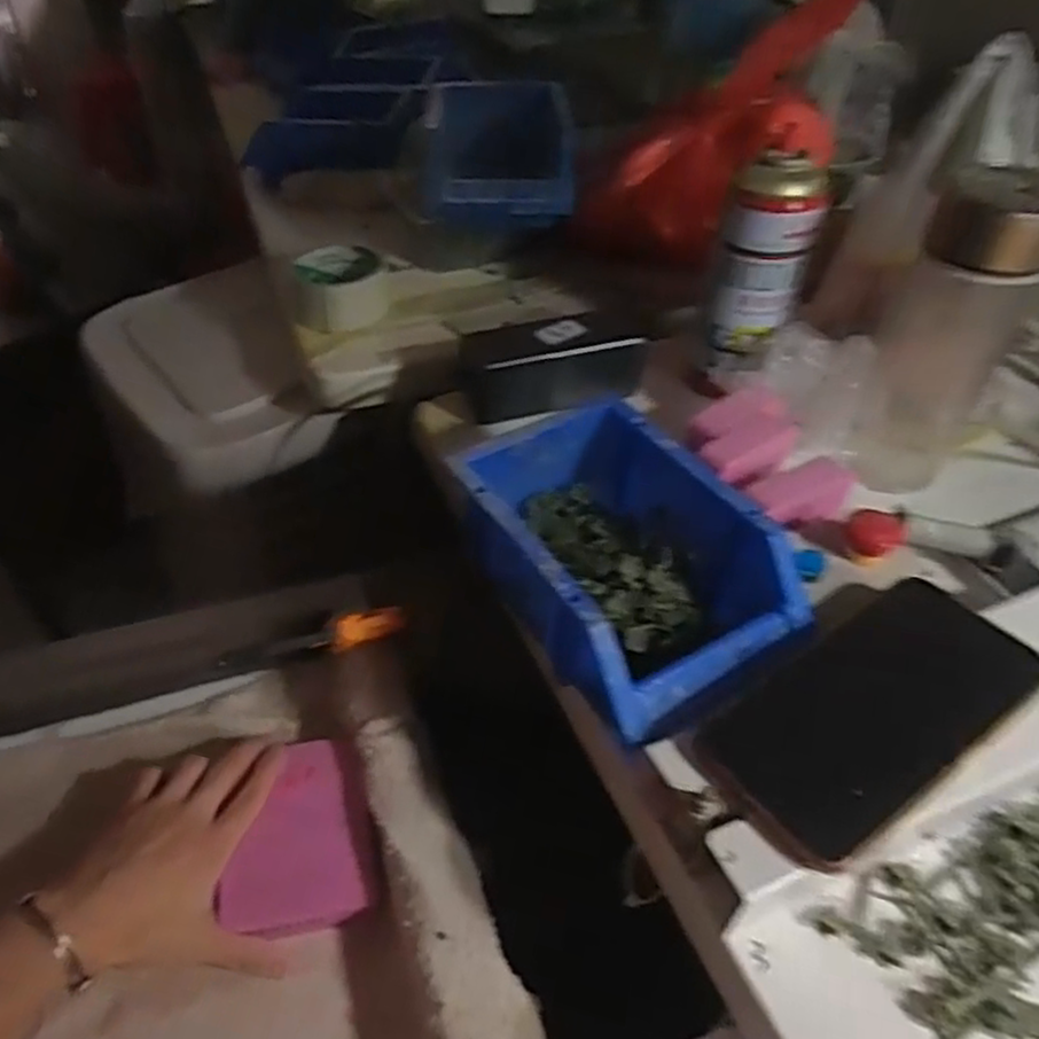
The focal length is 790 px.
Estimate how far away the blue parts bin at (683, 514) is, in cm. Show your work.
Edges: (491, 438), (700, 706)
Real size: about 18.5 cm
Apparent size = sqrt((700 - 491)^2 + (706 - 438)^2) = 340 px
Distance from the camera = focal length * real size / apparent size = 790 * 18.5 / 340 = 43.0 cm
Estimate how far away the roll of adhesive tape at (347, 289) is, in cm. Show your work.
Edges: (293, 289), (388, 289)
Real size: about 8.5 cm
Apparent size = 388 - 293 = 95 px
Distance from the camera = focal length * real size / apparent size = 790 * 8.5 / 95 = 70.7 cm
